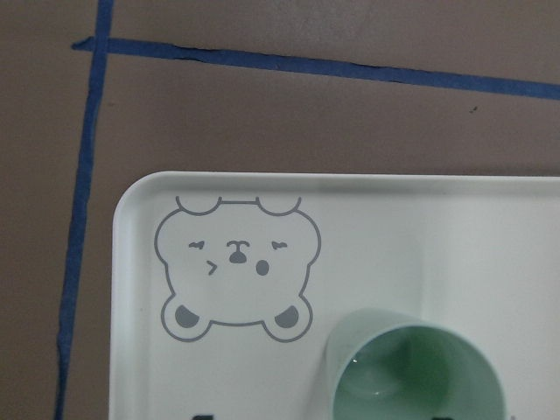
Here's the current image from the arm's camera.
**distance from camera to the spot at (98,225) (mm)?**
251 mm.

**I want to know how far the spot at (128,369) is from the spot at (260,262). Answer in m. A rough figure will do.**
0.10 m.

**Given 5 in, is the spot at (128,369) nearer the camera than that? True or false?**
False.

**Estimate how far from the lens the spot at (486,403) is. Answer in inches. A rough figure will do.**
10 in.

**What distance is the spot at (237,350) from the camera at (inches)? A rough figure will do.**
10 in.

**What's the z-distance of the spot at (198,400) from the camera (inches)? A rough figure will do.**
10 in.

